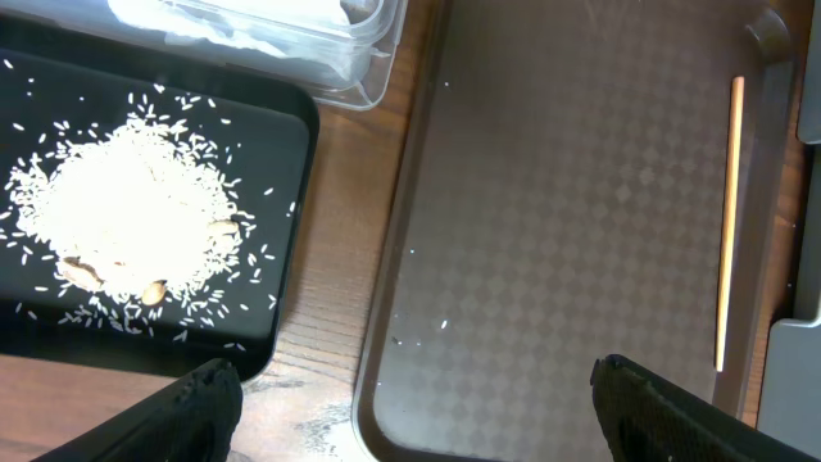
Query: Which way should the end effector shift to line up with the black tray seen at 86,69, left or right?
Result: I'd say left.
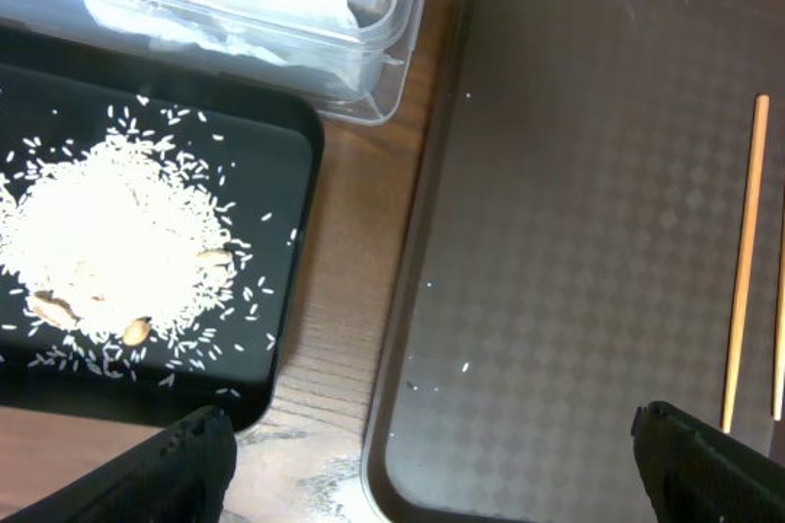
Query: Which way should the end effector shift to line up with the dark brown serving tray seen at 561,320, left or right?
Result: I'd say right.
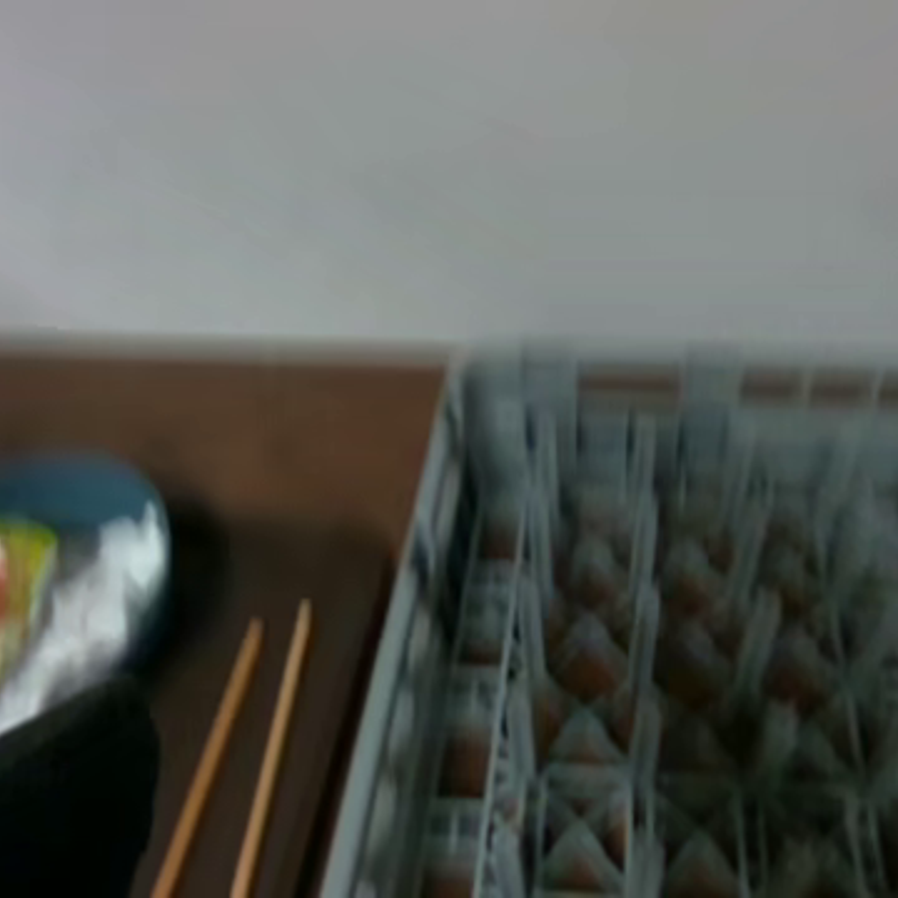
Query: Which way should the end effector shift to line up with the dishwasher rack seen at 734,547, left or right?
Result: I'd say right.
